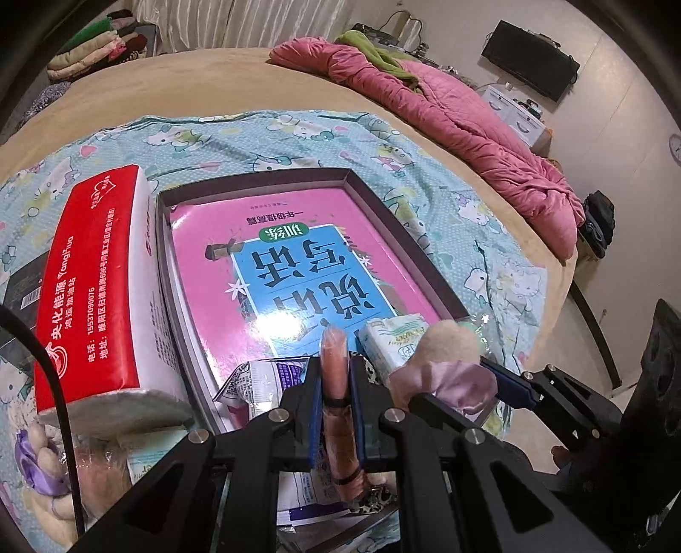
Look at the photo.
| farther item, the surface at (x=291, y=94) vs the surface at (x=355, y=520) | The surface at (x=291, y=94). |
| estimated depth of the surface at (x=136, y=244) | 0.11 m. |
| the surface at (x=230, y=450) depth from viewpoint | 0.06 m. |
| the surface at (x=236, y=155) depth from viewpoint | 0.30 m. |
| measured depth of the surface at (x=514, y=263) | 0.36 m. |
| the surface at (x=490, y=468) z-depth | 0.05 m. |
